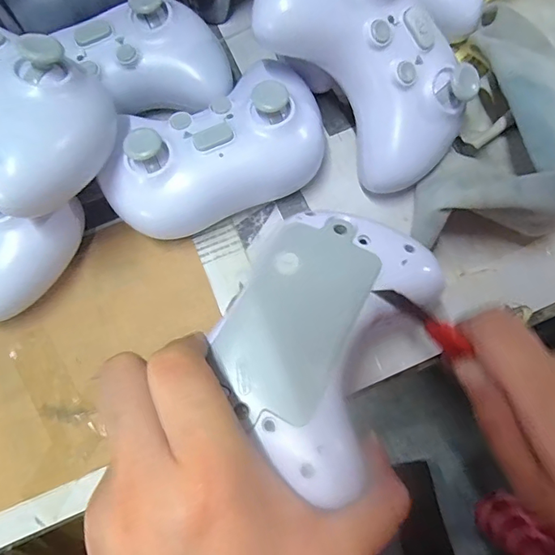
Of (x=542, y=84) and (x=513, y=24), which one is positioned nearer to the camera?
(x=542, y=84)

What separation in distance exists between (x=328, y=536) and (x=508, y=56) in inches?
8.52

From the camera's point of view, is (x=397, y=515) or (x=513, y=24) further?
(x=513, y=24)

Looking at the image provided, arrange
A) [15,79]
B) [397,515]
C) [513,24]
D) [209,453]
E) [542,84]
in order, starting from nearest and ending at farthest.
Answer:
[209,453] < [397,515] < [15,79] < [542,84] < [513,24]

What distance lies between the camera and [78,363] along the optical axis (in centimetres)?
21.8

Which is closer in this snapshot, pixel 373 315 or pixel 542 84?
pixel 373 315

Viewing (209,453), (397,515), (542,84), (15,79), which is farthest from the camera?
(542,84)

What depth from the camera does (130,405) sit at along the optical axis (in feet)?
0.439

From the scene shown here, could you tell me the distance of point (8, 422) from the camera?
0.210 metres

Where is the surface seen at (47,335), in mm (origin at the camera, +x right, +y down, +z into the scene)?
(-112, 28, 223)

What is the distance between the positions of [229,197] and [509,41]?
15.5cm

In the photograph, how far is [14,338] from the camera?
0.222 meters

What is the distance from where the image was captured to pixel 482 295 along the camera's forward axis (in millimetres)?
219

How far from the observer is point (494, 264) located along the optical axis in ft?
0.732

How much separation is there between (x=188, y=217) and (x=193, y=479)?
0.419 feet

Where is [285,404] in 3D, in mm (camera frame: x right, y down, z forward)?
(3, 43, 152)

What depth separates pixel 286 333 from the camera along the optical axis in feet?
0.532

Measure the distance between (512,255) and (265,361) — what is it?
14.2cm

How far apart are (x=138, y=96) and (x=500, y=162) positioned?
0.183 m

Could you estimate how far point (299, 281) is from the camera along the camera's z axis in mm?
170

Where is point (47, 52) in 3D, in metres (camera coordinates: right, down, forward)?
(-0.085, -0.083, 0.168)

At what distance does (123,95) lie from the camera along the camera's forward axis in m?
0.228

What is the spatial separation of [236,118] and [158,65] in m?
0.058
